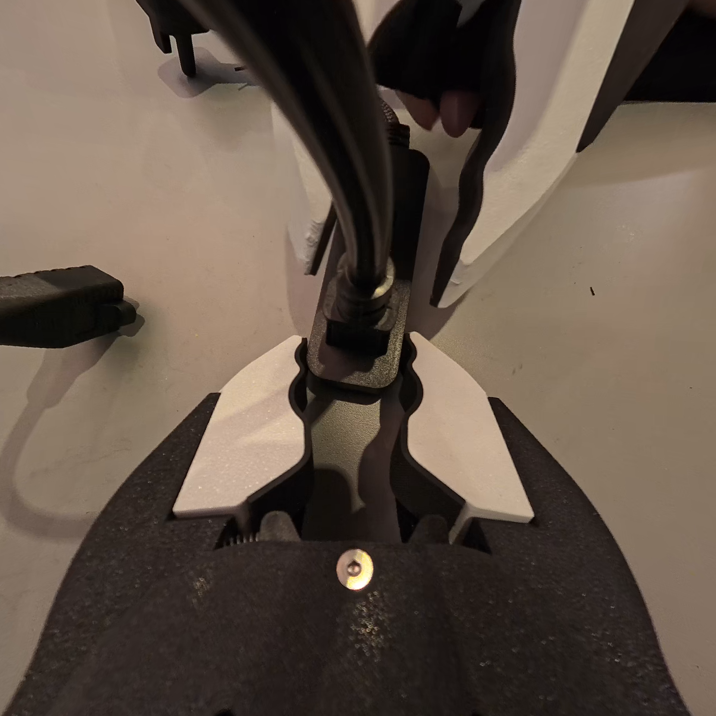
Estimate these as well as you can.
what depth is the spot at pixel (150, 67) at
[m]
Answer:
0.187 m
Between the spot at pixel (520, 464) and the spot at pixel (46, 589), what's closest to the camera?
Answer:
the spot at pixel (520, 464)
What distance separates the spot at pixel (533, 134) from the camera? [m]
Answer:
0.080 m
